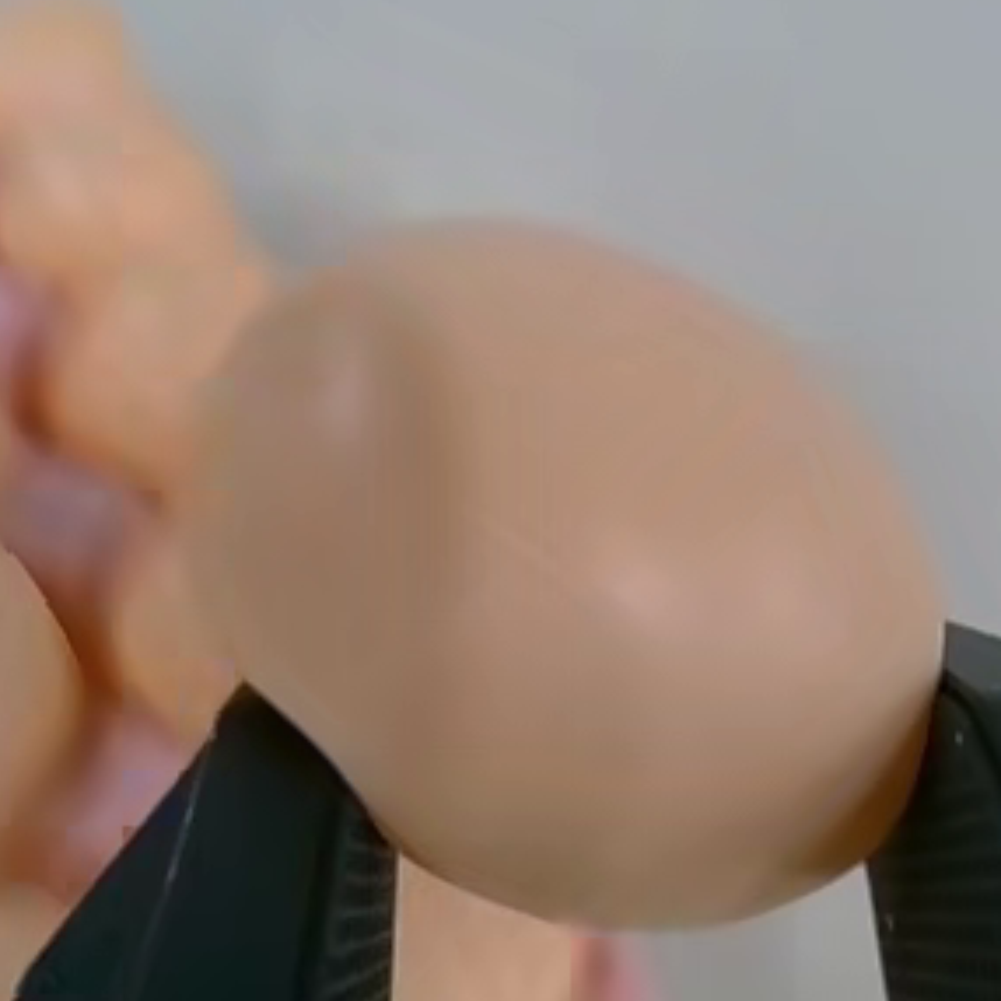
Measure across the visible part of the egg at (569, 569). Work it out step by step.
Physical size: about 4.6 cm
Edge pixels: (308, 281), (841, 869)
Size in pixels = sqrt((841 - 308)^2 + (869 - 281)^2) = 794 px
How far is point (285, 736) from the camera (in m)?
0.074
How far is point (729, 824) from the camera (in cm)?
7.3
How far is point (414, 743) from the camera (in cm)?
6.9
